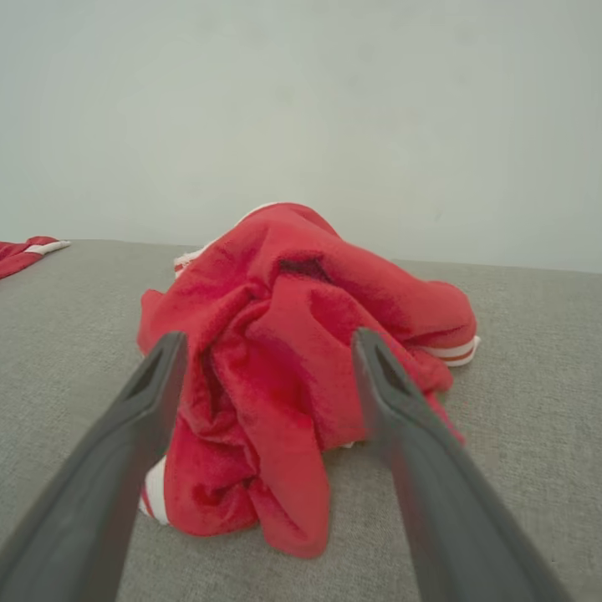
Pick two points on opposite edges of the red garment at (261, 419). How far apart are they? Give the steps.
Real size ≈ 13.2 cm
Edge pixels: (199, 535), (355, 246)
Apparent size = √((355 − 199)² + (535 − 246)²) = 328 px
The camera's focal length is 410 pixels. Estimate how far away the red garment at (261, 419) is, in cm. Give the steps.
Distance = focal length × real size ÷ apparent size = 410 × 13.2 ÷ 328 = 16.5 cm
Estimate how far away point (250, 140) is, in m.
0.553
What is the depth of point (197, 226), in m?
0.659
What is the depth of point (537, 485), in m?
0.175
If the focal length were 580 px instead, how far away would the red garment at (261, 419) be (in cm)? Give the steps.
Distance = focal length × real size ÷ apparent size = 580 × 13.2 ÷ 328 = 23.3 cm
